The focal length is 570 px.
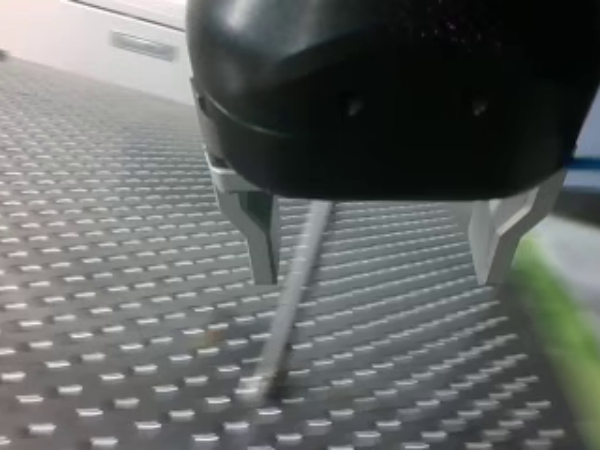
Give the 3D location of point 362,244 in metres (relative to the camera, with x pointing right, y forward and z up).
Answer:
(0.044, 0.396, -0.014)

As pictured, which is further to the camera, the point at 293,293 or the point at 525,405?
the point at 525,405

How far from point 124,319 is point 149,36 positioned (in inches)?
36.71

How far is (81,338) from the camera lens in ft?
0.763

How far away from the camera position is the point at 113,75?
110.6 cm

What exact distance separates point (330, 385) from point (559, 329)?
0.187m

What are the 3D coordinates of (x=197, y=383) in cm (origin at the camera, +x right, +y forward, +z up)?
(-4.0, 22.3, -6.2)

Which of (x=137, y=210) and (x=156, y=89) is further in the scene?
(x=156, y=89)

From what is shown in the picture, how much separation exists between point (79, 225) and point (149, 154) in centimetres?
15.2

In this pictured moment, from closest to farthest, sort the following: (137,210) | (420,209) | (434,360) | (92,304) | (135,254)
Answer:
(92,304)
(434,360)
(135,254)
(137,210)
(420,209)

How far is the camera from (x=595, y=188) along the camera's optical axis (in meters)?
0.662

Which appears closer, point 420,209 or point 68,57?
point 420,209

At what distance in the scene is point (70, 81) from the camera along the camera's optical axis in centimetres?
60.8

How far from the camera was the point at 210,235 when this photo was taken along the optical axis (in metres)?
0.351

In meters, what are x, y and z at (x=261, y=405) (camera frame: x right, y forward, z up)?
(-0.015, 0.219, -0.070)

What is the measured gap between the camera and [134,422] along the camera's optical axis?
0.645 feet

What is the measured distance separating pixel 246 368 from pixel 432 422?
8.1cm

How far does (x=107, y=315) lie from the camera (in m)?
0.249

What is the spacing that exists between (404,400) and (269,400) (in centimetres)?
6.2

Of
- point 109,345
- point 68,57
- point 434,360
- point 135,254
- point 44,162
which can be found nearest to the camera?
point 109,345

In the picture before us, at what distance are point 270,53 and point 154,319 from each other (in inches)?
7.77

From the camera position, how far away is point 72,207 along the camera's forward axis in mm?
336

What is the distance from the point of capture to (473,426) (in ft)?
0.786
